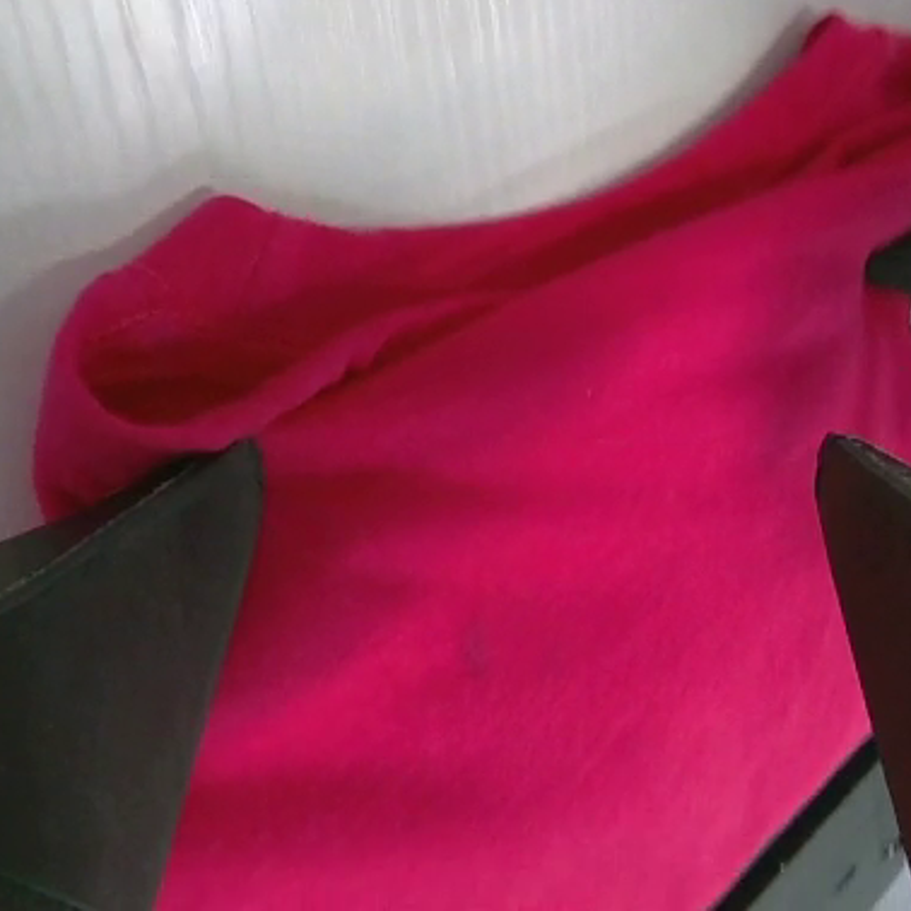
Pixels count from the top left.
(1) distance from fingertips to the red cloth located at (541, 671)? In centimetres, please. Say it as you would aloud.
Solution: eight centimetres
